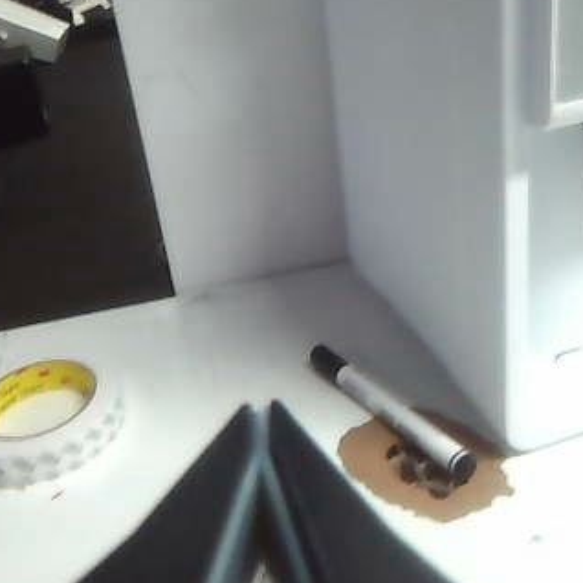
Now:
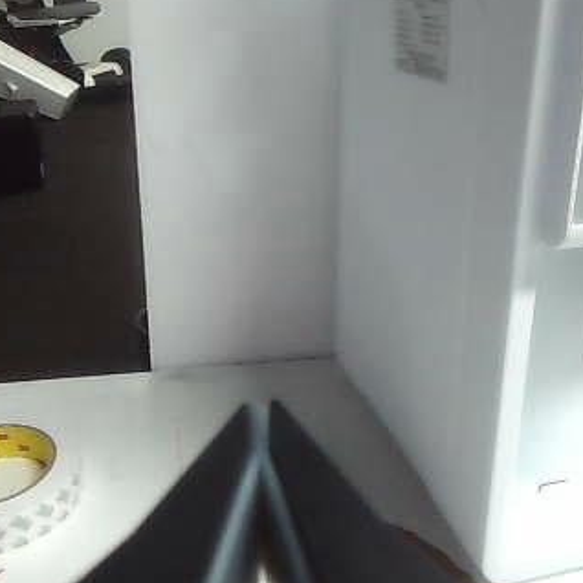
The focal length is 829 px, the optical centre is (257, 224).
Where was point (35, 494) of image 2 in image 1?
[83, 420]
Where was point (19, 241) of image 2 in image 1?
[33, 188]
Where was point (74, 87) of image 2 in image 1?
[63, 27]
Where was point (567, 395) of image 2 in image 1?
[572, 268]
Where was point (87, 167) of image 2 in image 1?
[89, 107]
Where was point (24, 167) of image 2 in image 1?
[27, 115]
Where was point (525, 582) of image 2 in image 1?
[547, 445]
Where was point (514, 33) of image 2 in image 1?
out of view
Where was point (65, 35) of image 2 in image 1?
out of view
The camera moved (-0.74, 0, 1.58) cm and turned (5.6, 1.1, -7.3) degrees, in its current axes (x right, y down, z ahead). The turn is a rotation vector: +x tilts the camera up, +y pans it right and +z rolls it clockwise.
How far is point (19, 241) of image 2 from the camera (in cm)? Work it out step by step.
Match in image 1: (33, 188)
Lens distortion: small
With the camera's turn undone = (33, 188) rotated by (-5.6, -1.1, 7.3) degrees = (17, 240)
Parallax in x = 17 - 19 = -2 px, too small to triangulate
Estimated depth ≈ 256.8 cm
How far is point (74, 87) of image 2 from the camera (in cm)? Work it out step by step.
Match in image 1: (63, 27)
Lens distortion: small
With the camera's turn undone = (63, 27) rotated by (-5.6, -1.1, 7.3) degrees = (71, 87)
Parallax in x = 71 - 74 = -3 px, too small to triangulate
Estimated depth ≈ 344.9 cm
